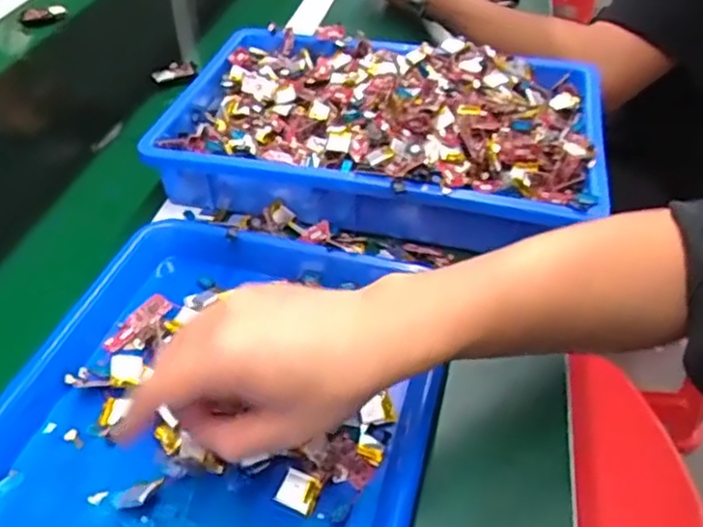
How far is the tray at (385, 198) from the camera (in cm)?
62.5
